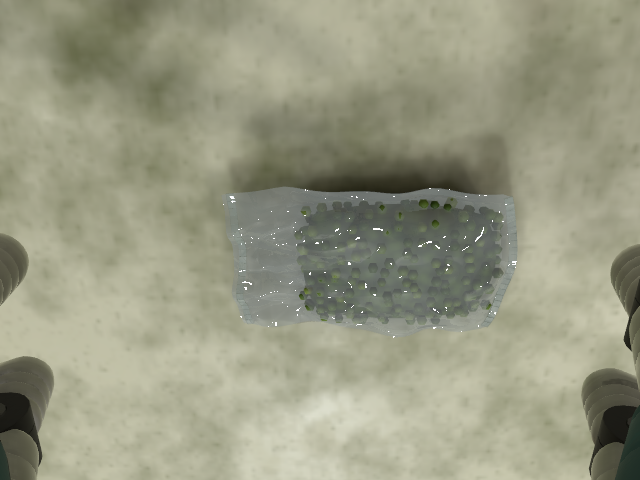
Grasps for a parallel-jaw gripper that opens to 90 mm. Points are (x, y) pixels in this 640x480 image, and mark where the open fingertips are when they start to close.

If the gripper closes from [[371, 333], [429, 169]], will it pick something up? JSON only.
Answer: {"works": true}

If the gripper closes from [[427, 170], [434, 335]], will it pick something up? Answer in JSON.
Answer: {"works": true}

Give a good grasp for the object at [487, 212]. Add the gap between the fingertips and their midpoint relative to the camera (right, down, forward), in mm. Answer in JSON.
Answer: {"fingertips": [[397, 167], [398, 338]], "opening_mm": 90, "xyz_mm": [38, 9, 239]}

